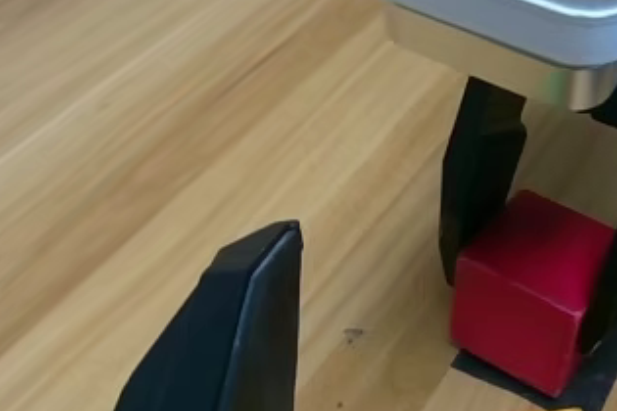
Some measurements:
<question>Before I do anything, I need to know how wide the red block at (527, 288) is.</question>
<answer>4.0 centimeters.</answer>
